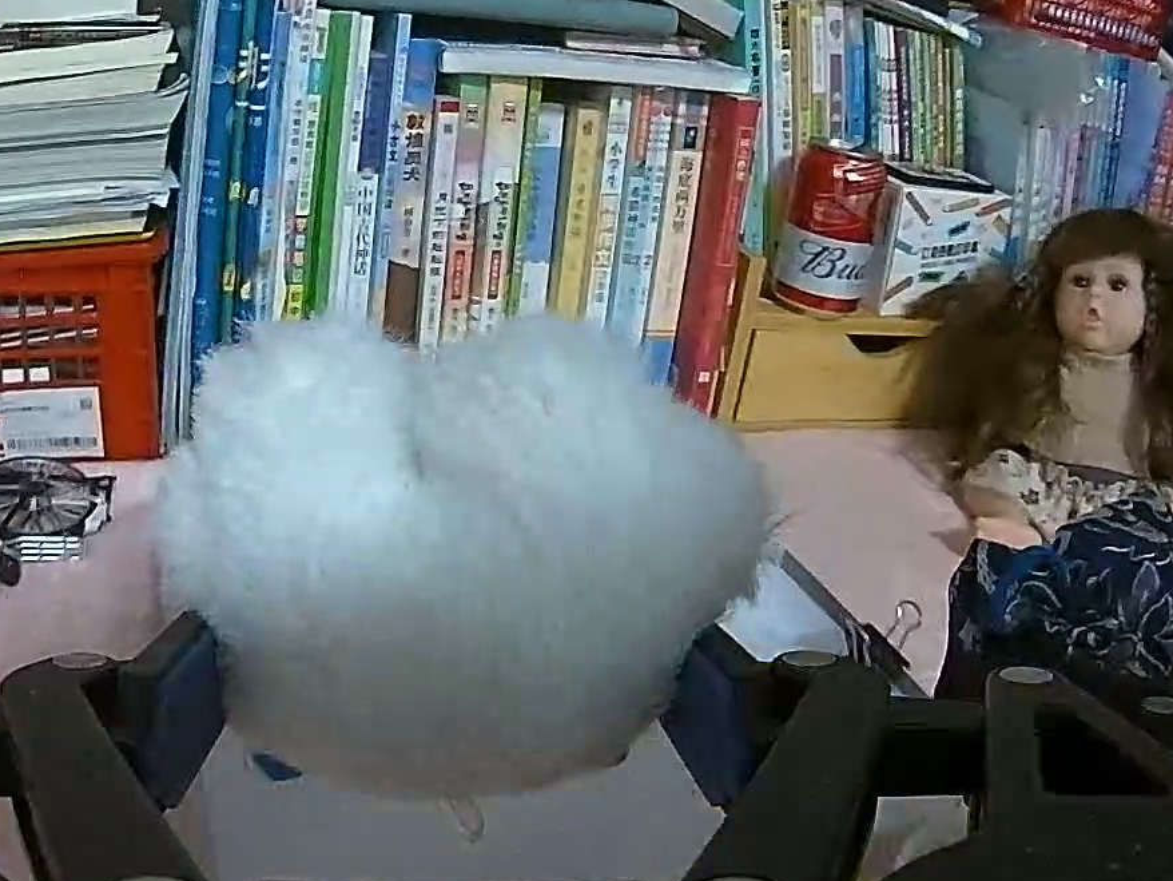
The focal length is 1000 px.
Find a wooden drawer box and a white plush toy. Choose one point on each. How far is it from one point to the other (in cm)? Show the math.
Wooden drawer box: at (802, 370), depth: about 66.7 cm
White plush toy: at (453, 570), depth: about 12.2 cm
Difference in the image plane: about 24.6 cm
Depth difference = 66.7 - 12.2 = 54.5 cm
Straight-line distance = sqrt(difference in the image plane^2 + depth difference^2) = sqrt(24.6^2 + 54.5^2) = 59.8 cm
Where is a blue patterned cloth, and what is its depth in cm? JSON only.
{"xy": [1121, 600], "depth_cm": 17.0}
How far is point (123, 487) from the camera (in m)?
0.53
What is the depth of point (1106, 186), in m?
0.71
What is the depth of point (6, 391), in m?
0.51
